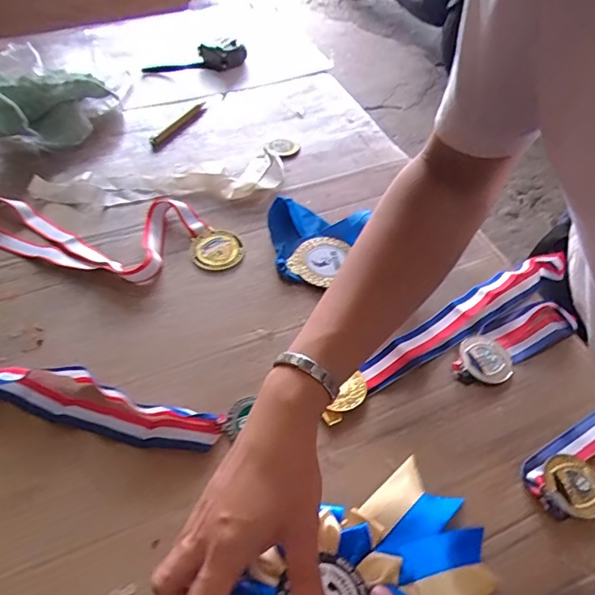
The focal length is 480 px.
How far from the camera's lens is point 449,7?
212.7cm

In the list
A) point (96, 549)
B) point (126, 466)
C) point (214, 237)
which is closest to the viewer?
point (96, 549)

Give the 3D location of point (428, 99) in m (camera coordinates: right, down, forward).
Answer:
(0.621, -0.940, 2.269)

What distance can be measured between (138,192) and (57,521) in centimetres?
37.6

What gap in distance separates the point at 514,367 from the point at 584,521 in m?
0.135

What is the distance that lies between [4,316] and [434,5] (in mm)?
2314

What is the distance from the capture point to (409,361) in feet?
1.468

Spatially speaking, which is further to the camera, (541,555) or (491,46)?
(541,555)

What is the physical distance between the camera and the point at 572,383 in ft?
1.494

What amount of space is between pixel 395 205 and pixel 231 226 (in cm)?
23.8

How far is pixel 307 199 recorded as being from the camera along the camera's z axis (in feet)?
1.944

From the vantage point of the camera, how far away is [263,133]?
67.5cm

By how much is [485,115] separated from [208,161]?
1.283 feet

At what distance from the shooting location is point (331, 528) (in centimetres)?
34.3

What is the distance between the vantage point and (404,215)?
1.197 feet

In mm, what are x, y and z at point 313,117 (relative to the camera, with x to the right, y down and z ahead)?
(24, -269, 714)

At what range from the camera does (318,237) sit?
546 millimetres

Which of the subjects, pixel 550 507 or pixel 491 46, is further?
pixel 550 507

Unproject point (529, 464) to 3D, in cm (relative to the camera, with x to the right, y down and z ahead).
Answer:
(19.1, 13.7, 39.4)

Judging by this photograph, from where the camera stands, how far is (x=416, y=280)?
14.37 inches

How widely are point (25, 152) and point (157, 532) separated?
1.624ft

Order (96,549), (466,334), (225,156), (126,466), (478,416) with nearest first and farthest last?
(96,549)
(126,466)
(478,416)
(466,334)
(225,156)

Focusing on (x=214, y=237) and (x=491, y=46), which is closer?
(x=491, y=46)
